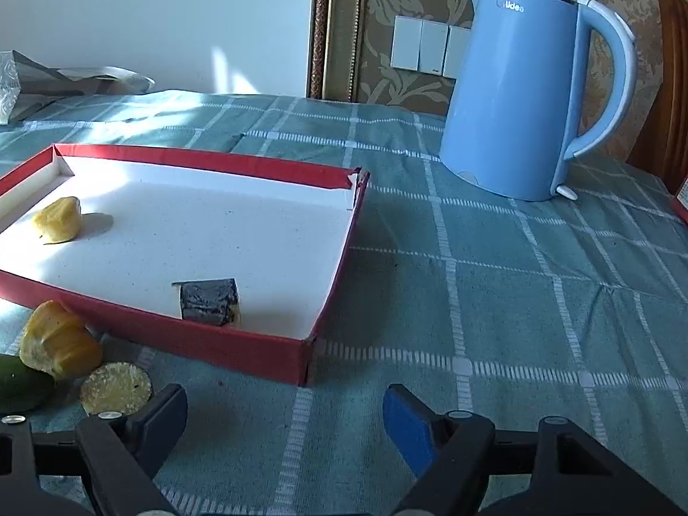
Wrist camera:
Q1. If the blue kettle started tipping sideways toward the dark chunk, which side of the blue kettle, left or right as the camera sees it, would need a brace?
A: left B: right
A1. A

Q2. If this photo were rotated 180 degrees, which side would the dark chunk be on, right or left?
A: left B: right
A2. B

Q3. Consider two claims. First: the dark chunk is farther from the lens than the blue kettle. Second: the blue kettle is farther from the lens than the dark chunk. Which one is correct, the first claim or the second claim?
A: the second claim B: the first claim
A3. A

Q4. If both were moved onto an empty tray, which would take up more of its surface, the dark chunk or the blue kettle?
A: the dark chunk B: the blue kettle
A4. B

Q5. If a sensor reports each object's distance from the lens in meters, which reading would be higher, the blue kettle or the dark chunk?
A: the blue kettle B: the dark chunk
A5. A

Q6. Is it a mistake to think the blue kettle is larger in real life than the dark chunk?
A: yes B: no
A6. B

